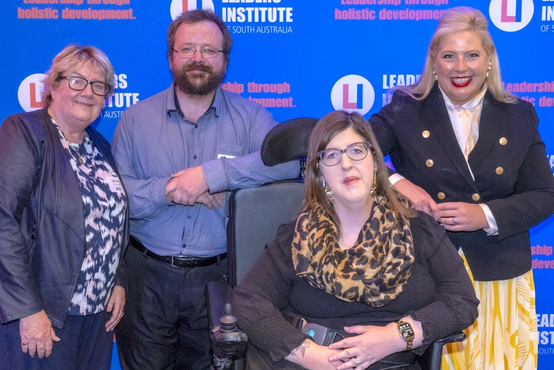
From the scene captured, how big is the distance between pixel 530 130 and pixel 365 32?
47.5 inches

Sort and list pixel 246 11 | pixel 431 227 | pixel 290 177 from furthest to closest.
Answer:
pixel 246 11 → pixel 290 177 → pixel 431 227

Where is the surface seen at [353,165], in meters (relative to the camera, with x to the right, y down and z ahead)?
(0.29, -0.08, 2.08)

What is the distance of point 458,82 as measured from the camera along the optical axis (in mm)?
2389

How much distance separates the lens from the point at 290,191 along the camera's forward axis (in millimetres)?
2406

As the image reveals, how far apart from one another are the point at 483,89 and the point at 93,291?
190cm

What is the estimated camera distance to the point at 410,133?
249cm

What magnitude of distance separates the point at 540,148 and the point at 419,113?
21.4 inches

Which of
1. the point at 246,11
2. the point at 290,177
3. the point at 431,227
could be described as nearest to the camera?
the point at 431,227

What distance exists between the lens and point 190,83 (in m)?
2.70

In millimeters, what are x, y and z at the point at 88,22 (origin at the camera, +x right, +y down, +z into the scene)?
(-1105, -949, 3207)

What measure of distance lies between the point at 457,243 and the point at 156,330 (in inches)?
59.3

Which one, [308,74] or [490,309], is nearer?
[490,309]

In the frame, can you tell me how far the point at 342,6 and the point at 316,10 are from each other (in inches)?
6.1

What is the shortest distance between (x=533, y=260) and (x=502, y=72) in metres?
1.17

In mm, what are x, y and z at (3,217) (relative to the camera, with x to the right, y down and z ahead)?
(-1004, 120, 2008)

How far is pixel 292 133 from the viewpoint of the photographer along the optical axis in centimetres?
227

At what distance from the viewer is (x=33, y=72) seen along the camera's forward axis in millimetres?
3234

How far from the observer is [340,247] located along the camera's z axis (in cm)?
214

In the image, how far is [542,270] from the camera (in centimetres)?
340

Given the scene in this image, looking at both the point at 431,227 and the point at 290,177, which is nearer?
the point at 431,227

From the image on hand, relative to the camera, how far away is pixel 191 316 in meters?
2.72

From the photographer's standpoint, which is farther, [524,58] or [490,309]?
[524,58]
